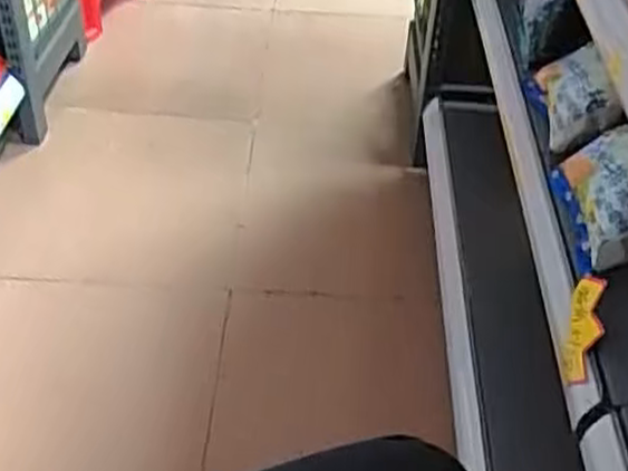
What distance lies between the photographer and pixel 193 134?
1743 mm

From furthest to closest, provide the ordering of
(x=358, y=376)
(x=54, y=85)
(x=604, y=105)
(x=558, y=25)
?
(x=54, y=85), (x=358, y=376), (x=558, y=25), (x=604, y=105)

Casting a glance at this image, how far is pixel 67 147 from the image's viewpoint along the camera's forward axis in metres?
1.749

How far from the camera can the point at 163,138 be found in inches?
68.84

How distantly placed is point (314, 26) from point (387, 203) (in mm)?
690

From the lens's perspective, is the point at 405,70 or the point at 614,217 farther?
the point at 405,70

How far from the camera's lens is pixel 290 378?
1.369 meters

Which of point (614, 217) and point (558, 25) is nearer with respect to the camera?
point (614, 217)

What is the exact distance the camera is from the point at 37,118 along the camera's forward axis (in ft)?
5.521

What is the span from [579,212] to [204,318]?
0.720 m

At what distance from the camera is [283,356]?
137.7 cm

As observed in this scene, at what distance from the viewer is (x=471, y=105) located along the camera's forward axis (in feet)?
5.212

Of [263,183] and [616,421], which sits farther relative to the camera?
[263,183]

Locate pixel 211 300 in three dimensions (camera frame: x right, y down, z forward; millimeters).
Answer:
(-169, 107, 1386)

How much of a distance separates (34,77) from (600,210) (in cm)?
122.6

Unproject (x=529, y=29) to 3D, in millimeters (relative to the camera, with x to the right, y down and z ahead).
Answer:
(279, -267, 1080)

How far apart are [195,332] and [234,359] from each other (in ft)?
0.258

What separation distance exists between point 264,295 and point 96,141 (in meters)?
0.596

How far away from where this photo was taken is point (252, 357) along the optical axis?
138.7cm

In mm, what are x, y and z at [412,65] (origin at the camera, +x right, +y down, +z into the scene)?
(226, -391, 1917)

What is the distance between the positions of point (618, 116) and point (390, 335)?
0.645 m

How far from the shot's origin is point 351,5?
2.260 meters

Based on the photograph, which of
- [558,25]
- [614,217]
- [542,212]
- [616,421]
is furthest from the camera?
[542,212]
